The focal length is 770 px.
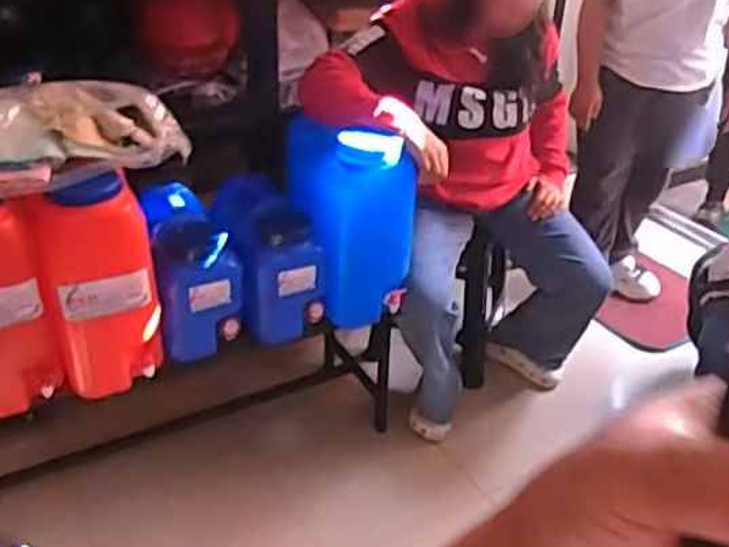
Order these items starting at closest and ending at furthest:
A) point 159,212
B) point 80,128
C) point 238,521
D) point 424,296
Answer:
point 80,128 → point 159,212 → point 424,296 → point 238,521

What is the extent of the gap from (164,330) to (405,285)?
1.621 ft

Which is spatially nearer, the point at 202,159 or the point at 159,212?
the point at 159,212

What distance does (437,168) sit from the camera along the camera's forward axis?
4.778 ft

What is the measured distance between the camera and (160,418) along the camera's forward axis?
5.769 feet

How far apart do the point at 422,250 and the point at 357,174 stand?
32.1cm

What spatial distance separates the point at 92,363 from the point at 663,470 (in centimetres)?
131.5

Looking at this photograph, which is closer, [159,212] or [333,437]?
[159,212]

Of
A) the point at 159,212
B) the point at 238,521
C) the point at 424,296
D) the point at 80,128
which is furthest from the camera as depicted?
the point at 238,521

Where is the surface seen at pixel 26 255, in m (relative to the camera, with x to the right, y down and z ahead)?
(-0.551, -0.029, 1.260)

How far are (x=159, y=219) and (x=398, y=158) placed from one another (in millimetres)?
479

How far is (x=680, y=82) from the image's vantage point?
2007mm

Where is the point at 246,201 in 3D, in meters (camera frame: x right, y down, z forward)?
(-0.239, -0.146, 1.561)

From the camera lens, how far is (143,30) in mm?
1794

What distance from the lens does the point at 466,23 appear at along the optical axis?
1.623 metres

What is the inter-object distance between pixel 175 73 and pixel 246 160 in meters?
0.267

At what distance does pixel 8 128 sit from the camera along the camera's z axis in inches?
46.51

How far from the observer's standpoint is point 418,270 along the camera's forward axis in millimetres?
1665

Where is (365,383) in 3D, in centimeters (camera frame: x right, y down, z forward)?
(0.3, 27.5, 192.6)

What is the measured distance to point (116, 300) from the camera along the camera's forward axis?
4.289 ft

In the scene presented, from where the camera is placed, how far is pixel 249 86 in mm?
1842

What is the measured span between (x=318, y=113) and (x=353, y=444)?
0.837m

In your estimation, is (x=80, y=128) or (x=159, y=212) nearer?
(x=80, y=128)
